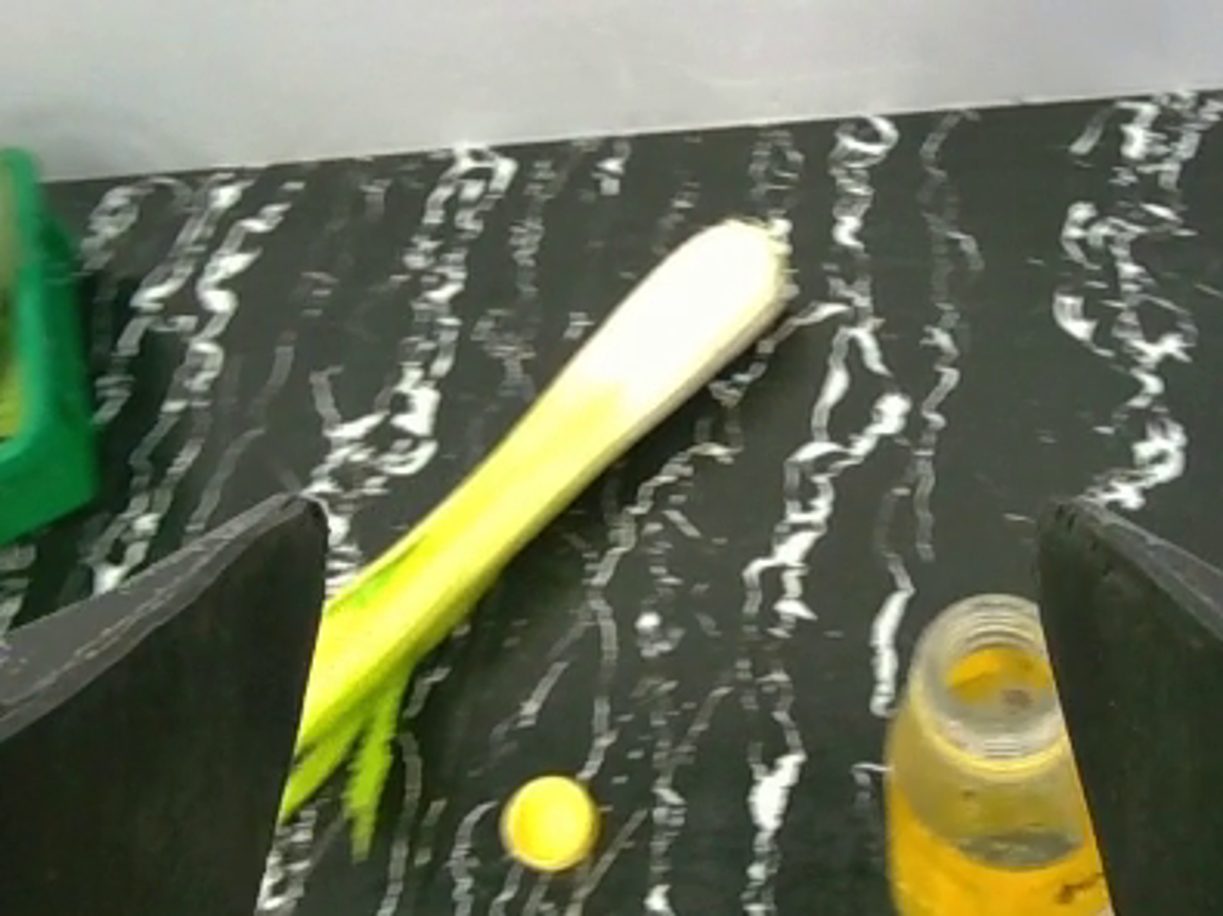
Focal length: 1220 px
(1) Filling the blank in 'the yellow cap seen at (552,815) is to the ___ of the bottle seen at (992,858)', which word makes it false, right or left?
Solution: right
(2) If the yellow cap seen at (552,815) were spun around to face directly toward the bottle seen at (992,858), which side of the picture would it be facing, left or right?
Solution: right
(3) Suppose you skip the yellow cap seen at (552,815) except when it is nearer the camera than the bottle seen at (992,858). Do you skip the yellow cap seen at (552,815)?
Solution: yes
